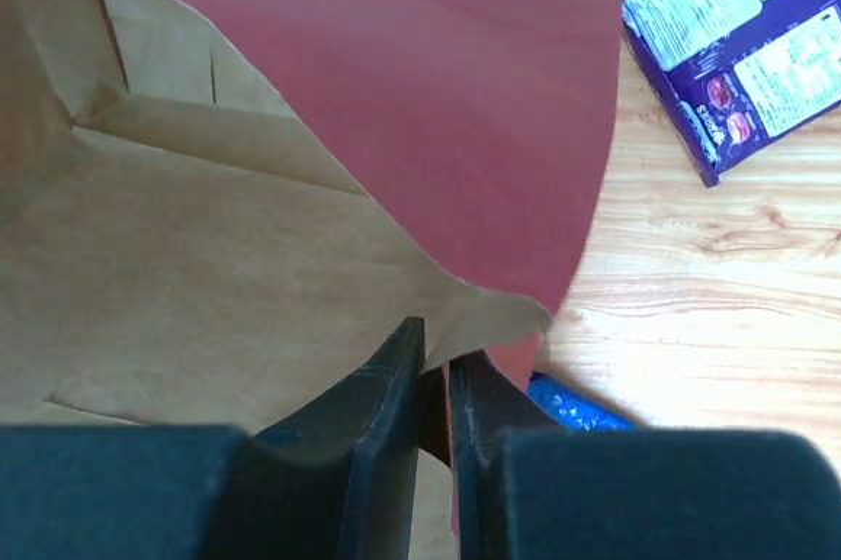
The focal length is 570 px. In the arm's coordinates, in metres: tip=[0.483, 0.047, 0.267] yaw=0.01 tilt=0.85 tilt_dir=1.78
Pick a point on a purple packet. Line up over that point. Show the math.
Purple packet: pixel (795, 12)
Spot straight below the gripper: (531, 272)
Error right in the image ≈ 0.153 m
Error up in the image ≈ 0.153 m
Image right, in the arm's axes = (cos(yaw), sin(yaw)) = (cos(0.01), sin(0.01)) = (1.000, 0.010)
Image up, in the arm's axes = (-sin(yaw), cos(yaw)) = (-0.010, 1.000)
Move = error right · image right + error up · image up = 0.153 · (1.000, 0.010) + 0.153 · (-0.010, 1.000) = (0.151, 0.155) m
Target = tip + move = (0.483, 0.047) + (0.151, 0.155) = (0.634, 0.202) m
Length of the move = √(0.151² + 0.155²) = 0.216 m
Lined up before moving (within 0.02 m)? 0.216 ≥ 0.02, so no
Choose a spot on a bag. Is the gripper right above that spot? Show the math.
Bag: pixel (201, 270)
Spot straight below the gripper: (531, 272)
Error right in the image ≈ -0.180 m
Error up in the image ≈ 0.005 m
Image right, in the arm's axes = (cos(yaw), sin(yaw)) = (cos(0.01), sin(0.01)) = (1.000, 0.010)
Image up, in the arm's axes = (-sin(yaw), cos(yaw)) = (-0.010, 1.000)
Move = error right · image right + error up · image up = -0.180 · (1.000, 0.010) + 0.005 · (-0.010, 1.000) = (-0.180, 0.003) m
Target = tip + move = (0.483, 0.047) + (-0.180, 0.003) = (0.303, 0.050) m
Length of the move = √((-0.180)² + 0.003²) = 0.180 m
Lined up (within 0.02 m)? 0.180 ≥ 0.02, so no
